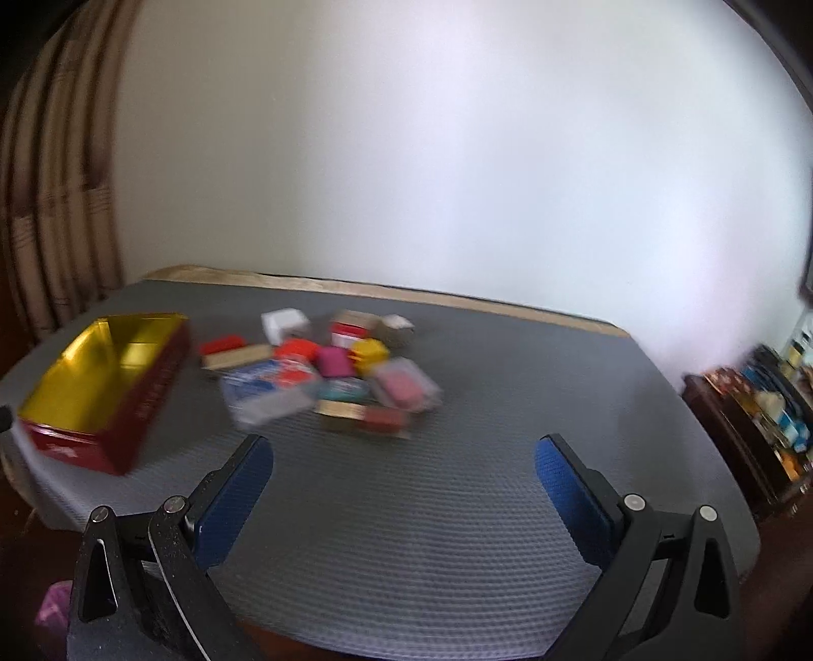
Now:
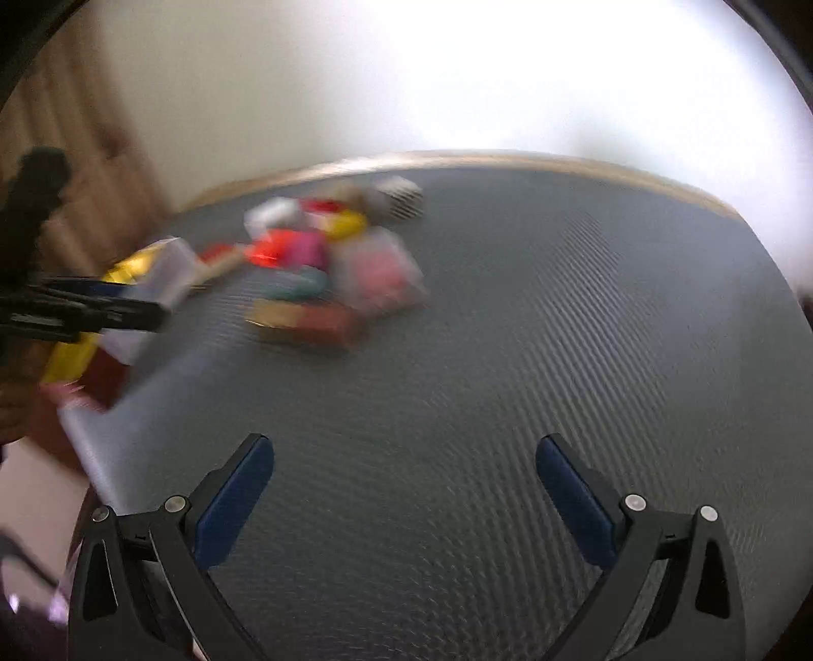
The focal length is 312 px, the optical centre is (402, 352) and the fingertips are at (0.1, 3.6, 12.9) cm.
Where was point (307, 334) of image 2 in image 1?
[371, 425]
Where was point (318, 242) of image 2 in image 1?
[348, 359]
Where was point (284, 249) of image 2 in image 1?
[317, 358]
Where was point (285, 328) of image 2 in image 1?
[354, 420]
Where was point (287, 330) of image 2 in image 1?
[354, 421]
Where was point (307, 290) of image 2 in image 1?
[359, 394]
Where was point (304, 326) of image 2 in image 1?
[370, 419]
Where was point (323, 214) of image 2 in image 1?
[351, 337]
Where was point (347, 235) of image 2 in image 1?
[376, 358]
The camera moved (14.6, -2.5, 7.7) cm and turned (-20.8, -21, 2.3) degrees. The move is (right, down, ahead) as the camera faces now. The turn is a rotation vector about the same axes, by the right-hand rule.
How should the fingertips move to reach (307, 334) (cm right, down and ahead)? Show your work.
Match in image 1: (371, 425)
Lens distortion: small
Without the rotation = (371, 425) rotated by (20.8, 21, -2.3) degrees = (489, 308)
Parallax in x = 489 − 307 = 182 px
Pixels from centre = 489 − 402 = 87 px
Depth = (focal length × move right − pixels from centre × move ahead) / parallax = (312 × 14.6 − 87 × 7.7) / 182 = (4555.2 − 669.9) / 182 = 3885.3 / 182 = 21.3 cm
Right of the camera ≈ -6.7 cm
Down from the camera ≈ -1.2 cm
Offset = (right, down, depth) − fingertips = (-6.7, -1.2, 21.3) − (0.1, 3.6, 12.9) = (-6.8, -4.8, 8.4) cm
Is that point where the fingertips would close? no
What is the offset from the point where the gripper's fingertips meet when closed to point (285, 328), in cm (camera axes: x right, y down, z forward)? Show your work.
Match in image 1: (354, 420)
Lens distortion: small
Without the rotation = (354, 420) rotated by (20.8, 21, -2.3) degrees = (471, 304)
Parallax in x = 471 − 285 = 186 px
Pixels from centre = 471 − 402 = 69 px
Depth = (focal length × move right − pixels from centre × move ahead) / parallax = (312 × 14.6 − 69 × 7.7) / 186 = (4555.2 − 531.3) / 186 = 4023.9 / 186 = 21.6 cm
Right of the camera ≈ -8.6 cm
Down from the camera ≈ -1.7 cm
Offset = (right, down, depth) − fingertips = (-8.6, -1.7, 21.6) − (0.1, 3.6, 12.9) = (-8.7, -5.3, 8.7) cm
Is that point where the fingertips would close? no
